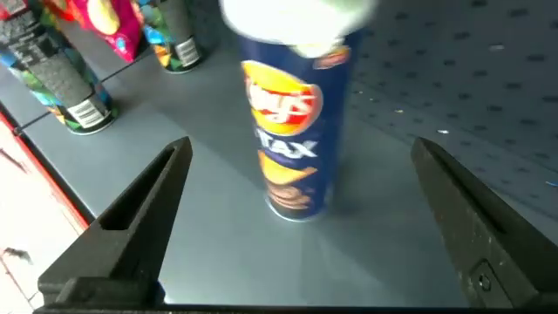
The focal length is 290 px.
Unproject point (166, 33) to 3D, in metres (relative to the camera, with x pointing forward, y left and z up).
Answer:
(0.364, 0.142, 0.157)

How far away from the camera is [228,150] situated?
1.095 feet

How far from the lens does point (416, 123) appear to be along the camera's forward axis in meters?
0.308

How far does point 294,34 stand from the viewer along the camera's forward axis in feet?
0.361

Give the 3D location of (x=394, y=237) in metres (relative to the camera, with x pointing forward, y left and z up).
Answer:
(0.267, -0.106, -0.074)

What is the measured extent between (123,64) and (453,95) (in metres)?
0.448

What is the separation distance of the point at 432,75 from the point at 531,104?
0.078m

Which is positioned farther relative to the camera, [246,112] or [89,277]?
[246,112]

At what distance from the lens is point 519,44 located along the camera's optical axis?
0.696ft

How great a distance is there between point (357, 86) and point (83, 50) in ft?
1.473

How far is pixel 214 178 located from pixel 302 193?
12.2 cm

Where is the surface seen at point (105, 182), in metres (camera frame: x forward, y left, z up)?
(0.312, 0.188, -0.027)

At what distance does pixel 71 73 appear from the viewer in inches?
11.84

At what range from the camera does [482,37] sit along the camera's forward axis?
8.83 inches

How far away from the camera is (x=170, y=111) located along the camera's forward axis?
37.4 centimetres

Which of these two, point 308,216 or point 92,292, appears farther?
point 308,216

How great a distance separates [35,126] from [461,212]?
46.4cm

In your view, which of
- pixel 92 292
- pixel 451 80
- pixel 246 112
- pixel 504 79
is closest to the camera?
pixel 92 292

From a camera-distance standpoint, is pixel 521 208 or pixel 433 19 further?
pixel 521 208

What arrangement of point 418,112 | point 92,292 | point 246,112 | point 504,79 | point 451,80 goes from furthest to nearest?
point 246,112
point 418,112
point 451,80
point 504,79
point 92,292

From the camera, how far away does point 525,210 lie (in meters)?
0.278

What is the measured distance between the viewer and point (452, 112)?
0.276 metres

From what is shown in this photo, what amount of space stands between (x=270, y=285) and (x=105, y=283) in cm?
20.2
